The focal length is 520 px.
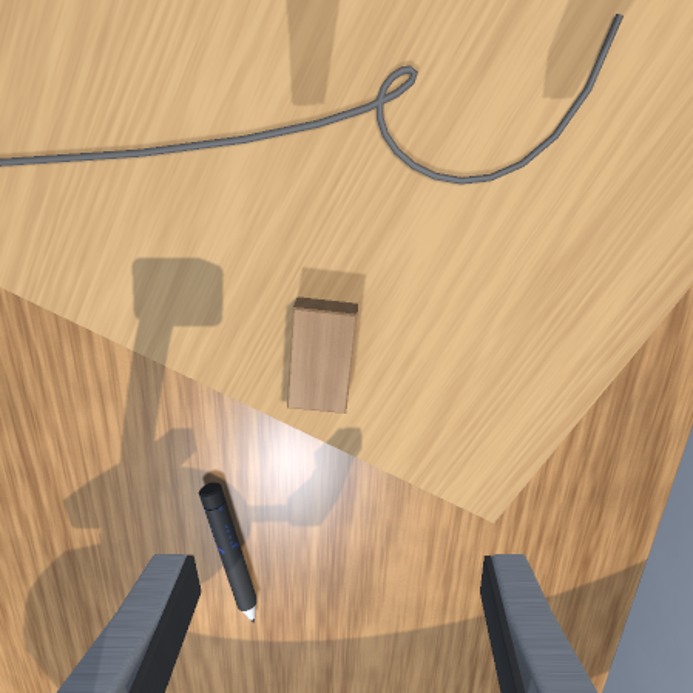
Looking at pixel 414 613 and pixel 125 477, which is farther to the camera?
pixel 414 613

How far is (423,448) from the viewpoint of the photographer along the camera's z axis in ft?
0.922

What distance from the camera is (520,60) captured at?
0.699 feet

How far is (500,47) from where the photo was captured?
21.2 cm

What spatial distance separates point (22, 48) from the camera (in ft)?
0.718

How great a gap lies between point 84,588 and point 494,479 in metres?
0.258

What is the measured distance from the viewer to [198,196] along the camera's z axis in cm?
23.7

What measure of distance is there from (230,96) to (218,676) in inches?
13.96

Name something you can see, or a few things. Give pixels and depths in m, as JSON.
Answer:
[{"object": "marker", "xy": [229, 548], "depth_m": 0.297}, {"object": "block", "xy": [321, 354], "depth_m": 0.243}]

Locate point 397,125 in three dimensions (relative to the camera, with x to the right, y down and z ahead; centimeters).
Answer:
(2.2, -9.3, 22.4)

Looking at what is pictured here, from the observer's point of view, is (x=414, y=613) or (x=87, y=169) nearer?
(x=87, y=169)

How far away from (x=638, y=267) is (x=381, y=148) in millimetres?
132

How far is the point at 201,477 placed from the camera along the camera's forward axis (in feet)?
0.964

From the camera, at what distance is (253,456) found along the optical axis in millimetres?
288

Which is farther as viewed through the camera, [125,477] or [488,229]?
[125,477]

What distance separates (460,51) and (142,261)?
0.165 metres

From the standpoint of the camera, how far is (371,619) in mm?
331

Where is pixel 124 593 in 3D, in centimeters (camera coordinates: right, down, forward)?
(-13.7, 15.3, 32.7)
